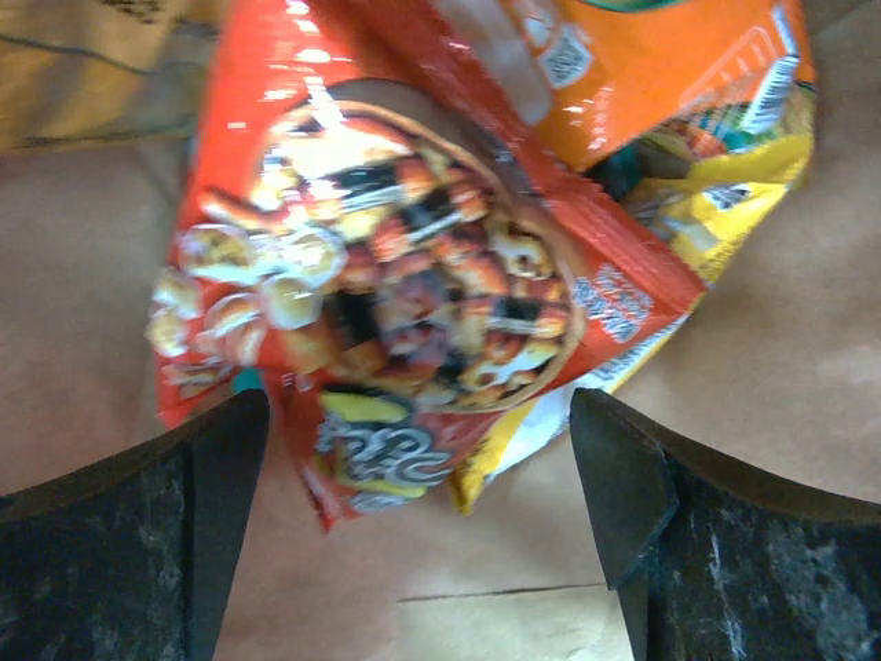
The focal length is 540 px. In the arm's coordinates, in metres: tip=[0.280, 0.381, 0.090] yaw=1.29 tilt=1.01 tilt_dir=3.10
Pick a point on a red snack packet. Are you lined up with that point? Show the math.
Red snack packet: pixel (383, 248)
Where the gripper would land if lowered straight down: (418, 399)
Offset right in the picture ≈ 0.014 m, after correcting for the viewing angle (in raw pixels, the point is left of the landing spot)
Offset up in the picture ≈ 0.029 m
Picture right, in the arm's axes = (cos(yaw), sin(yaw)) = (cos(1.29), sin(1.29)) = (0.277, 0.961)
Picture up, in the arm's axes = (-sin(yaw), cos(yaw)) = (-0.961, 0.277)
Move = offset right × picture right + offset up × picture up = 0.014 × (0.277, 0.961) + 0.029 × (-0.961, 0.277) = (-0.024, 0.021) m
Goal = tip + move = (0.280, 0.381) + (-0.024, 0.021) = (0.256, 0.402) m
Distance to move = √((-0.024)² + 0.021²) = 0.032 m
Lined up (within 0.02 m)? 0.032 ≥ 0.02, so no
